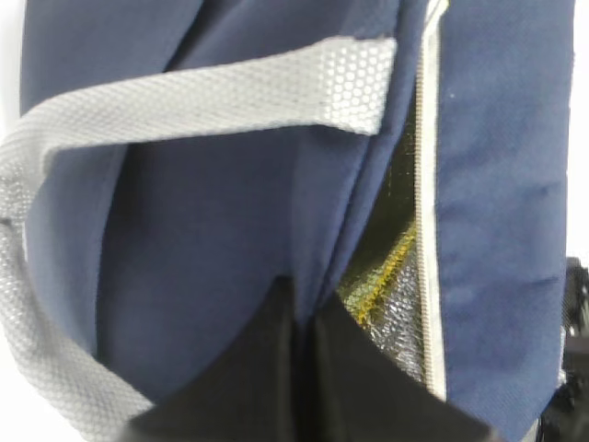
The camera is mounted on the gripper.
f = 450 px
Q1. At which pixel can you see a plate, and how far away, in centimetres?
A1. Not visible

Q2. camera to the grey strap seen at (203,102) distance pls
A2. 11.3 cm

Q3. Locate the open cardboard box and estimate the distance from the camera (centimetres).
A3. No open cardboard box in view

